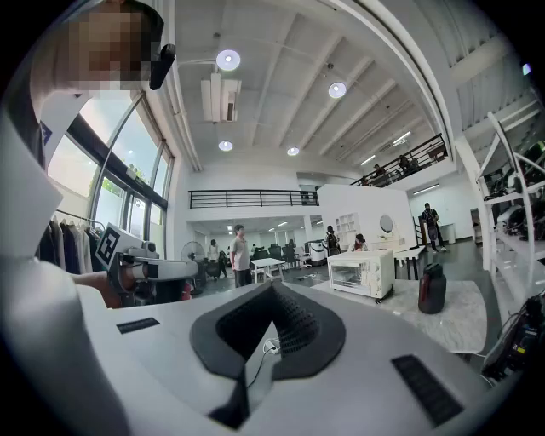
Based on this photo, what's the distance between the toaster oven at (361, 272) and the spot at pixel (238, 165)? 19.5ft
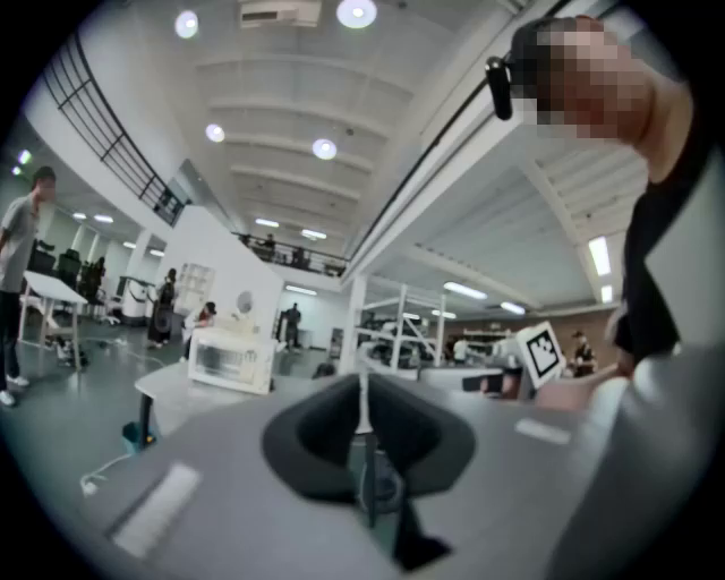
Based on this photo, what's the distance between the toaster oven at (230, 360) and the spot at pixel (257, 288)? 11.8ft
